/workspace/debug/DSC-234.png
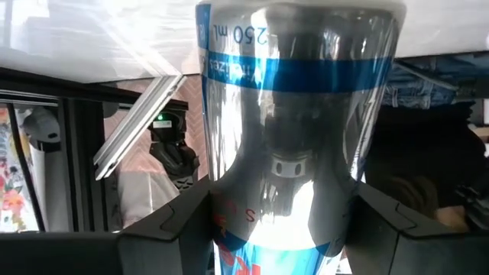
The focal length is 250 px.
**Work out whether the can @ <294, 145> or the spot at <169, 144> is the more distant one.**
The spot at <169, 144>.

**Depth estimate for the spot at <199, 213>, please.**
7.6cm.

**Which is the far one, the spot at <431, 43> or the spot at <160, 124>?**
The spot at <160, 124>.

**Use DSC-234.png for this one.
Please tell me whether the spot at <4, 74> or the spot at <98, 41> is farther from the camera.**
The spot at <4, 74>.

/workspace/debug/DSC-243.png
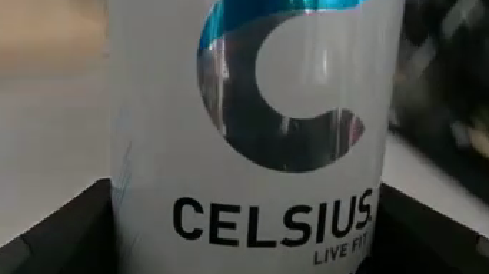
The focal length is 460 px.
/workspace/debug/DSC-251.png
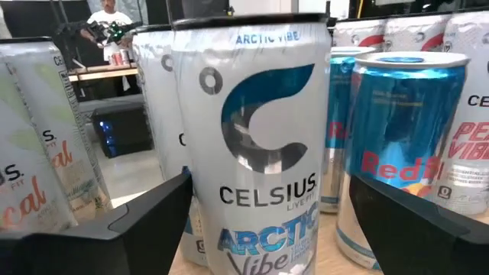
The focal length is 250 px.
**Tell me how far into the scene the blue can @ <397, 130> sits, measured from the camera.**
12.0cm.

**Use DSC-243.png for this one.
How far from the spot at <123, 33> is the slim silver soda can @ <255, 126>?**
2.6cm.

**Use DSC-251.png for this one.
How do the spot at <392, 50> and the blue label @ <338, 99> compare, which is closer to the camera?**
The blue label @ <338, 99>.

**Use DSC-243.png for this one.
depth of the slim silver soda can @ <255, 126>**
7.2cm.

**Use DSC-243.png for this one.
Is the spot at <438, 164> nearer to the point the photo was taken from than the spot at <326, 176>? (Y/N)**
N.

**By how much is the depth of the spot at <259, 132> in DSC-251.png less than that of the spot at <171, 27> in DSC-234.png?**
4.9cm.

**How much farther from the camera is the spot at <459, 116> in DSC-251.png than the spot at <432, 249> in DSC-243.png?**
9.1cm.

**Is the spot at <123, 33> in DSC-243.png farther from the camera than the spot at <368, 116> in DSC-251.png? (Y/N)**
N.

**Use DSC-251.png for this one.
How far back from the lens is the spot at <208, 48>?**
7.2cm.

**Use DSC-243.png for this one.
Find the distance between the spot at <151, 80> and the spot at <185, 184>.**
1.8cm.

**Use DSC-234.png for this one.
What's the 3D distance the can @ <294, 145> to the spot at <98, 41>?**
14.3cm.

